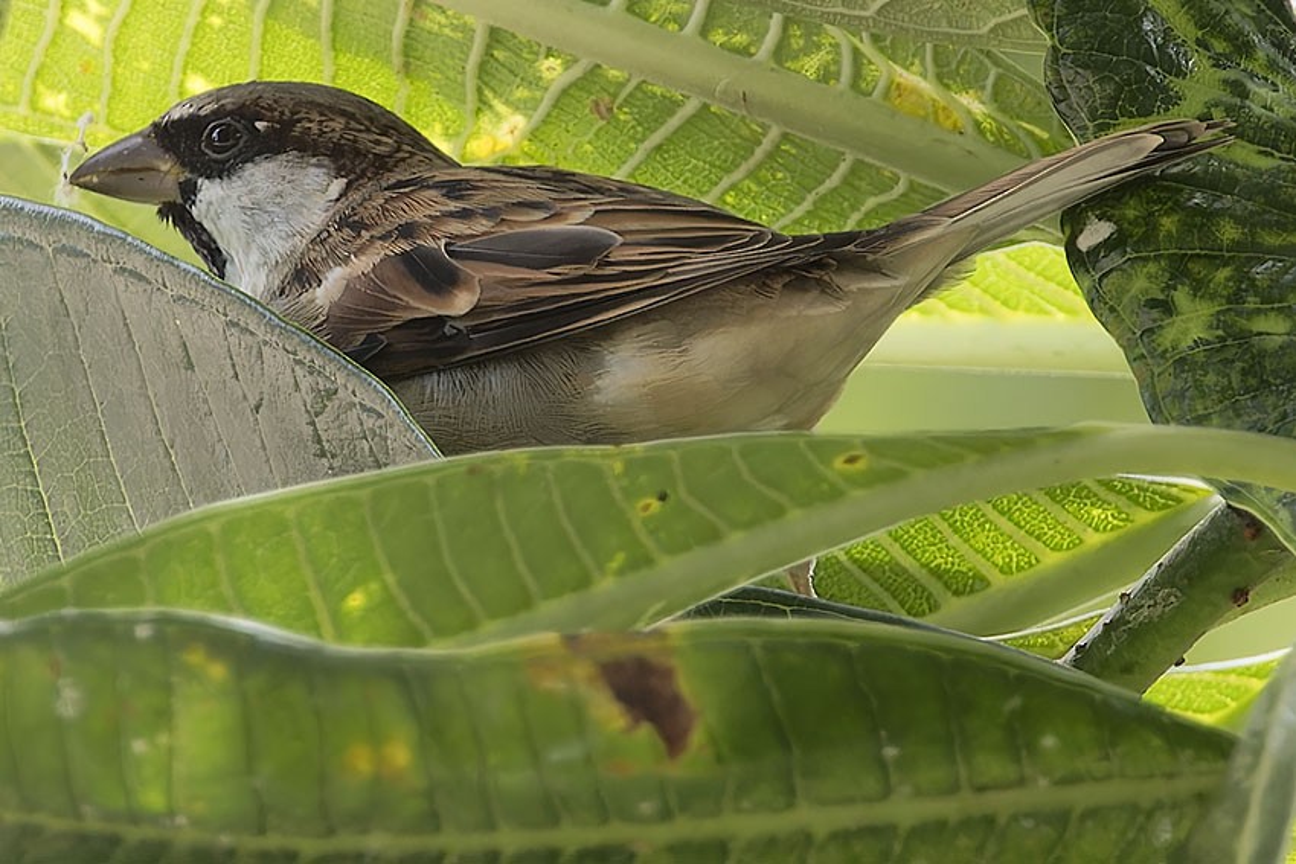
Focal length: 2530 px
Along its longest axis, how long is the sparrow?
Roughly 14.8 centimeters at its longest.
From the camera, how far is the sparrow?
It's roughly 32.9 centimeters from the lens.
